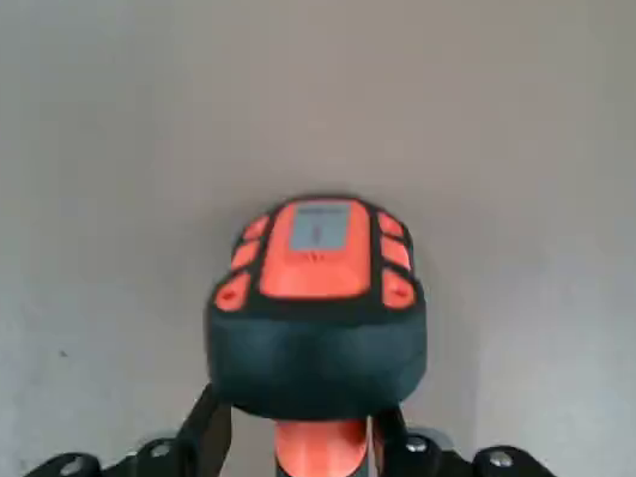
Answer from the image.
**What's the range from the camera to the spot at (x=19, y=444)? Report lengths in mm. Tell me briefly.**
The distance between the lens and the spot at (x=19, y=444) is 222mm.

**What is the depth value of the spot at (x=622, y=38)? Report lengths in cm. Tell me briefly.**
Seen from the camera, the spot at (x=622, y=38) lies at a depth of 19.9cm.

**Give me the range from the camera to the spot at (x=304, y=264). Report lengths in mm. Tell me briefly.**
The spot at (x=304, y=264) sits 147mm from the camera.

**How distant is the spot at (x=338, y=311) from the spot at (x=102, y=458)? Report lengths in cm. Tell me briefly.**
The straight-line distance between the spot at (x=102, y=458) and the spot at (x=338, y=311) is 16.3cm.

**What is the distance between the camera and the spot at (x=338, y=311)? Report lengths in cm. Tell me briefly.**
The camera sees the spot at (x=338, y=311) at a depth of 12.9cm.

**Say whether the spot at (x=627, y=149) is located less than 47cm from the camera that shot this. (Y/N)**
Y

